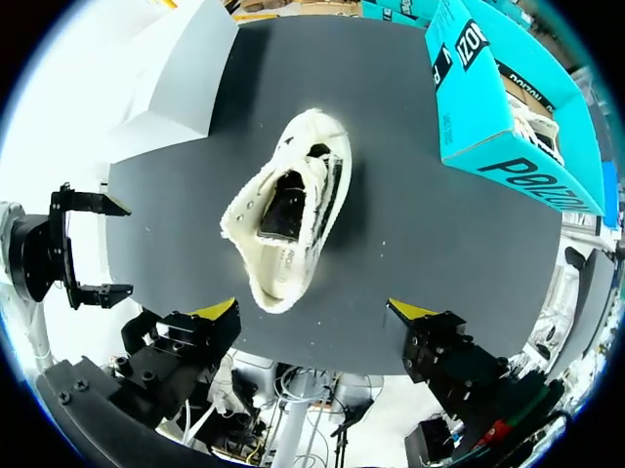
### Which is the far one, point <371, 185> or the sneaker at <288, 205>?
Point <371, 185>.

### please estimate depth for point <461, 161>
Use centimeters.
21.0 centimeters.

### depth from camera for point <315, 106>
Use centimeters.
26.4 centimeters.

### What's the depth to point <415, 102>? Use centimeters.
24.0 centimeters.

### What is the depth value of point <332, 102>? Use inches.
10.2 inches.

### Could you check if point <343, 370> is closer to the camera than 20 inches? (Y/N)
Y.

